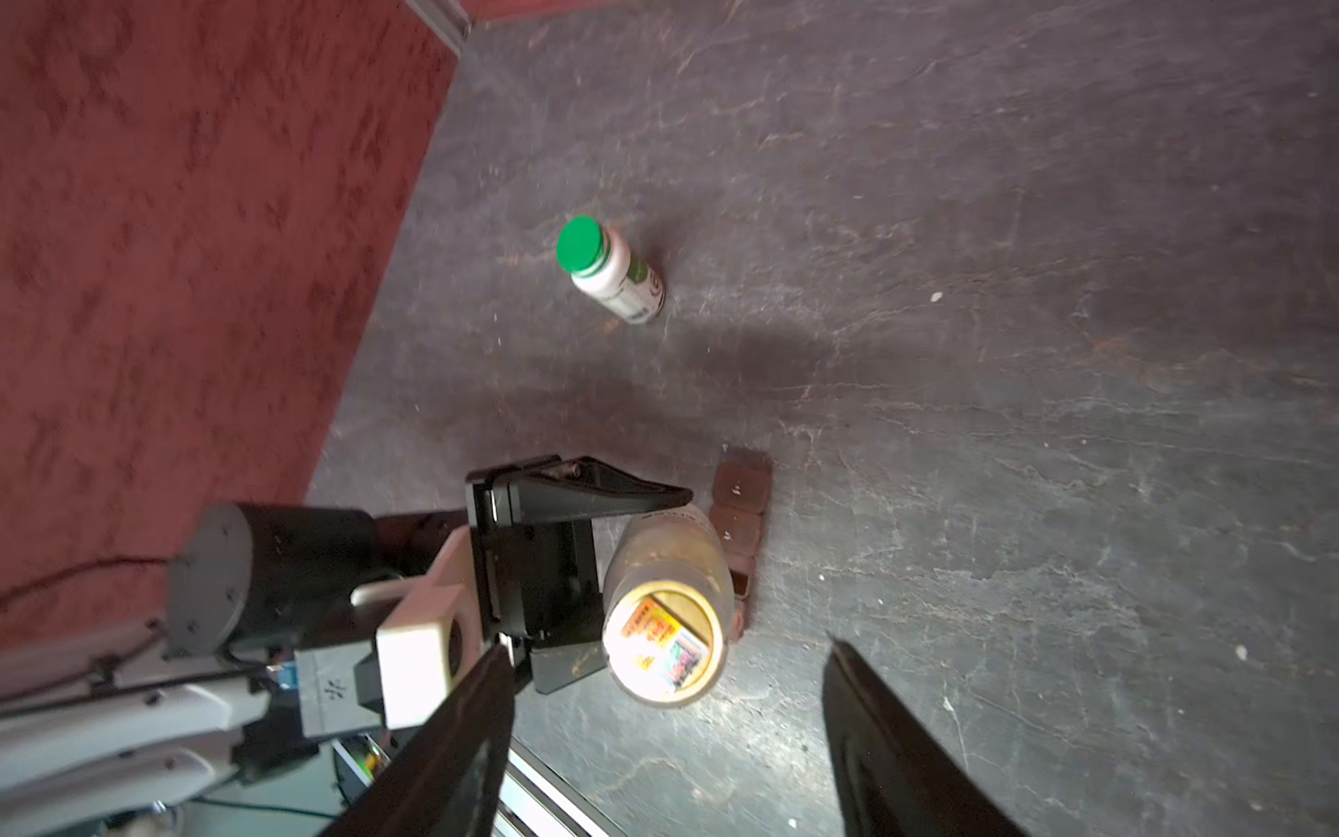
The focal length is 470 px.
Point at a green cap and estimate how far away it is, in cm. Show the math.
Position in the image: (583, 254)
Edges: (576, 217), (584, 271)
Apparent size = √((584 − 576)² + (271 − 217)²) = 55 px
Actual size ≈ 4.1 cm
Depth = focal length × actual size / apparent size = 470 × 4.1 / 55 = 35.0 cm
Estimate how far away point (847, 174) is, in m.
0.378
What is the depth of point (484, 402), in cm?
51.2
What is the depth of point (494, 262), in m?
0.549
